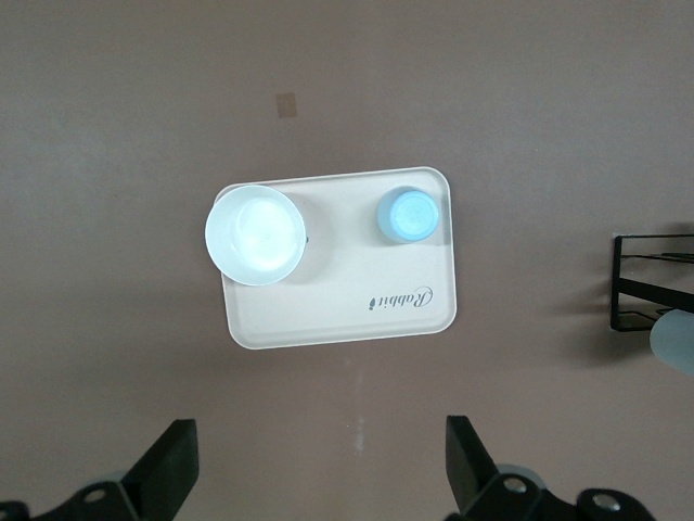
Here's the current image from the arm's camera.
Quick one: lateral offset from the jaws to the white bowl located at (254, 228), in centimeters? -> Left by 11.3 cm
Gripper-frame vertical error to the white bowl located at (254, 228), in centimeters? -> Up by 7.6 cm
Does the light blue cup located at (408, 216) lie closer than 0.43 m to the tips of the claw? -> Yep
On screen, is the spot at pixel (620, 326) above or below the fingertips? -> Above
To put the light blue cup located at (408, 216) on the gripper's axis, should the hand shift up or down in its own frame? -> Up
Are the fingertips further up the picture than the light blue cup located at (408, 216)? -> Nope
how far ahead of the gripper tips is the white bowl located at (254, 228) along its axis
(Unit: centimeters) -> About 38.0 cm
